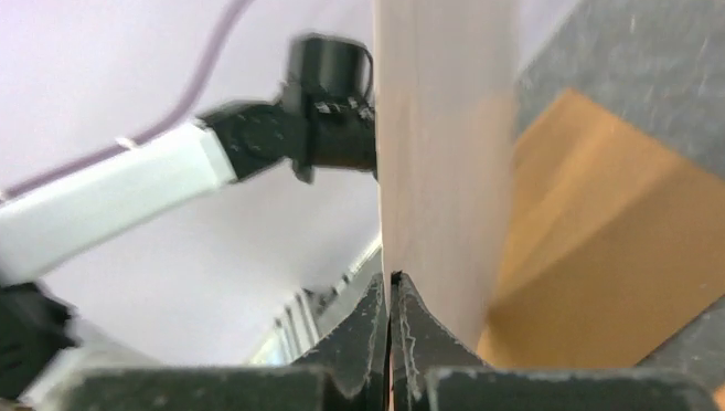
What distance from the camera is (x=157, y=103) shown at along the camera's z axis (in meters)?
0.616

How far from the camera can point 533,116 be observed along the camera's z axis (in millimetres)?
590

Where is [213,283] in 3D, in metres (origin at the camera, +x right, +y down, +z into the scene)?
(-0.234, 0.124, 0.765)

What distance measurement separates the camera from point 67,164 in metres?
0.619

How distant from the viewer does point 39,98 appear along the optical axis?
1.893 feet

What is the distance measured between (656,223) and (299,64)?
348mm

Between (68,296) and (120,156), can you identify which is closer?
(120,156)

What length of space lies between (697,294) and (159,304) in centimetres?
70.8

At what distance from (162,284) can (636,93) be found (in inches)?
26.98

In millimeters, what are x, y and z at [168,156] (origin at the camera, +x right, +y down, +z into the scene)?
(-152, -38, 388)

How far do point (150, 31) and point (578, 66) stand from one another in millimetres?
509

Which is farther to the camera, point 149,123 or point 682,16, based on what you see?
point 149,123

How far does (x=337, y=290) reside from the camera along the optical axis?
0.762m

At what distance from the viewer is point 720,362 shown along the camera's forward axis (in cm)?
32.2

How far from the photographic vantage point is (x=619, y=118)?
49.0cm

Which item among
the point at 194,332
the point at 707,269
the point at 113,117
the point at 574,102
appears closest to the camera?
the point at 707,269

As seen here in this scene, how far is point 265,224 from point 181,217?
0.390 ft

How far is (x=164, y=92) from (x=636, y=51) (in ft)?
1.828

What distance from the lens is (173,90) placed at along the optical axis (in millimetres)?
614

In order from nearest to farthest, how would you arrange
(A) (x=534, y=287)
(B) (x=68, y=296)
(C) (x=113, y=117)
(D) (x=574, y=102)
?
(A) (x=534, y=287), (D) (x=574, y=102), (C) (x=113, y=117), (B) (x=68, y=296)

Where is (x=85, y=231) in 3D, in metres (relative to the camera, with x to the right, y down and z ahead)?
(-0.209, 0.020, 0.375)

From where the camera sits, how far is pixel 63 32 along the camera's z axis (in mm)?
555

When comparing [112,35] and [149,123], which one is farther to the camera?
[149,123]
